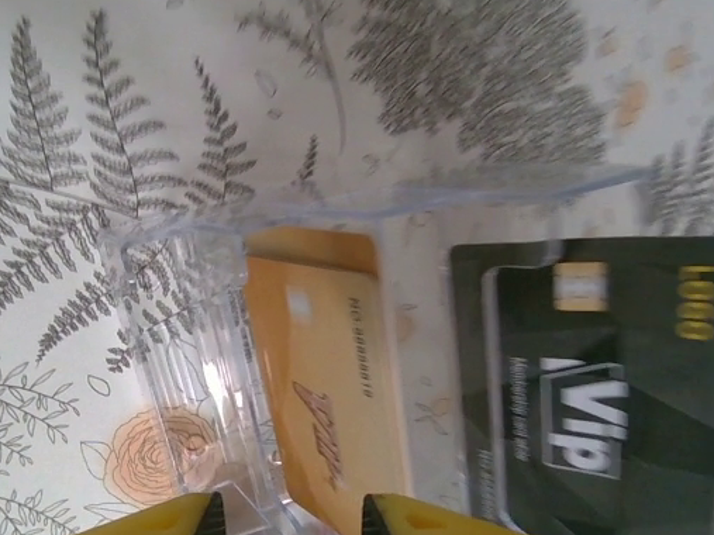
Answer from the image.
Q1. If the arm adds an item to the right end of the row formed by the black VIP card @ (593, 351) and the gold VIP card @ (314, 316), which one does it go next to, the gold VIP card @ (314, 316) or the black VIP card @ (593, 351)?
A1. the black VIP card

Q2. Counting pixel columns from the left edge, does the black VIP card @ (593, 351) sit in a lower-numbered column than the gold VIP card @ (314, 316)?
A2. no

